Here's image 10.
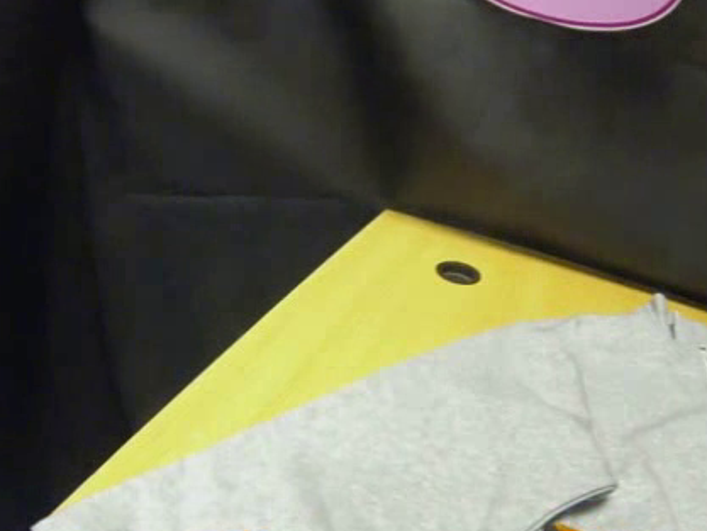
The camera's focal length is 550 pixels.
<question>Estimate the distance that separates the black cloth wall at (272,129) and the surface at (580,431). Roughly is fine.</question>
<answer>0.54 m</answer>
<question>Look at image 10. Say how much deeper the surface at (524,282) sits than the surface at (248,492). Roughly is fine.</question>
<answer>0.31 m</answer>
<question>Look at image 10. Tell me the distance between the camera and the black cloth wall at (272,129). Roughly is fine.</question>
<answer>0.67 m</answer>
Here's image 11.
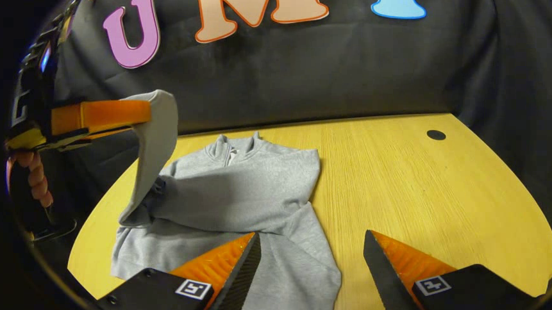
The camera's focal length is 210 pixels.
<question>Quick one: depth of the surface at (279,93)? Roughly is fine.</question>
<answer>0.56 m</answer>
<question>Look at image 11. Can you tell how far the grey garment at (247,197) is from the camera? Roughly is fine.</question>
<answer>0.35 m</answer>
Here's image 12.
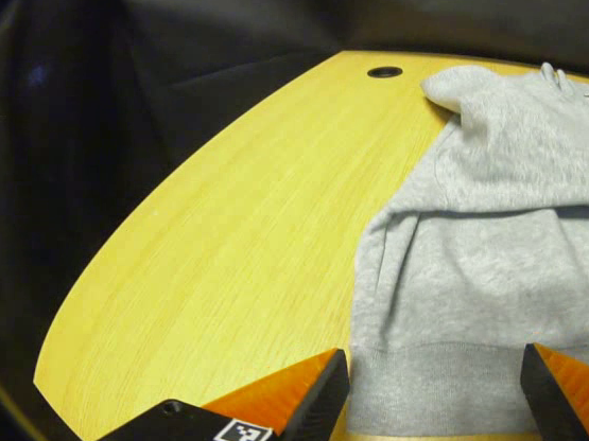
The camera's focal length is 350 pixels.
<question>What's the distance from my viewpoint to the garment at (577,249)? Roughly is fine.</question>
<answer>0.16 m</answer>
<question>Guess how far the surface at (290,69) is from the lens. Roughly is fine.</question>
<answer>0.61 m</answer>
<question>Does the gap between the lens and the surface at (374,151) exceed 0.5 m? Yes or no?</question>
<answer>no</answer>
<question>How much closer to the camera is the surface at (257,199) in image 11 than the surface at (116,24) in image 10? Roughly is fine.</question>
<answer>0.21 m</answer>
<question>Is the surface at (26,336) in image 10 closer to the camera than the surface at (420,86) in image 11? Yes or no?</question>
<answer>no</answer>
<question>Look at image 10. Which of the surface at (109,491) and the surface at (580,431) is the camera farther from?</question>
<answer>the surface at (580,431)</answer>
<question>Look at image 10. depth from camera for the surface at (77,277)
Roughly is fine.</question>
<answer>0.67 m</answer>
